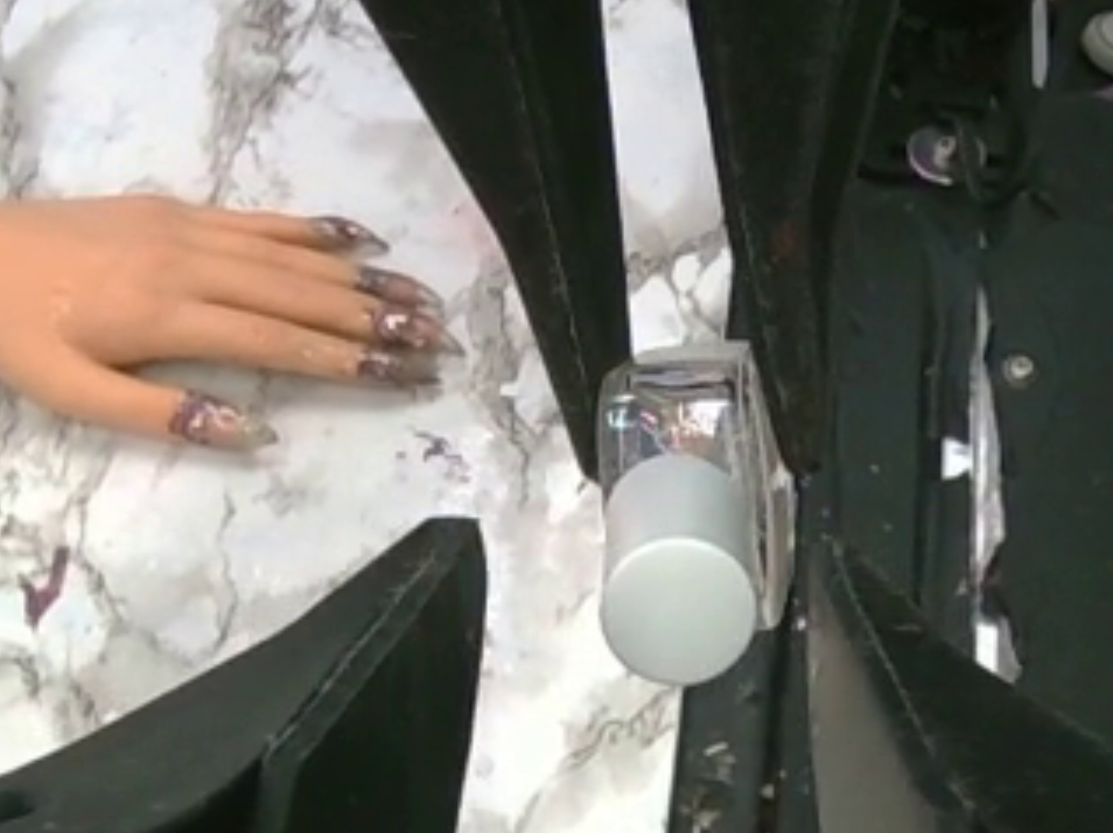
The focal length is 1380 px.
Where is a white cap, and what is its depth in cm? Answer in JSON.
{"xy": [677, 607], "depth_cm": 13.3}
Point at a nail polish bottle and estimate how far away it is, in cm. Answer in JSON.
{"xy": [694, 477], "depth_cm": 15.4}
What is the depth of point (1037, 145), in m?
0.543
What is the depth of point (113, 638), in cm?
43.3
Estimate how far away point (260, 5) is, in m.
0.570
